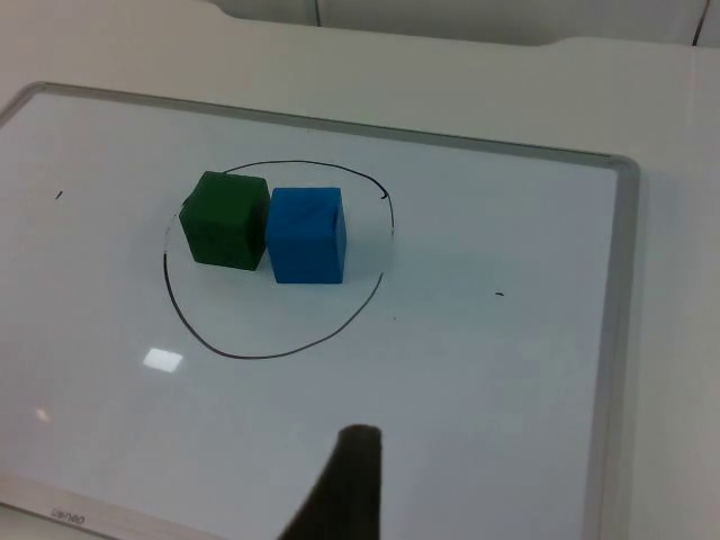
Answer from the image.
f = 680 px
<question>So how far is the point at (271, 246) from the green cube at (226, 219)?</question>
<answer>Roughly 4.0 centimetres</answer>
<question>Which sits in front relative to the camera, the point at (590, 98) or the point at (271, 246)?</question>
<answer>The point at (271, 246)</answer>
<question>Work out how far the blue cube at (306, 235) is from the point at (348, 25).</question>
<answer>Roughly 41.7 centimetres</answer>
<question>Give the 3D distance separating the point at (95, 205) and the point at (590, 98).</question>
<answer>Roughly 44.5 centimetres</answer>
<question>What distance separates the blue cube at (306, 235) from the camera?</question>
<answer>Roughly 45.6 centimetres</answer>
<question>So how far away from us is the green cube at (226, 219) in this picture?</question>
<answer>Roughly 47.7 centimetres</answer>
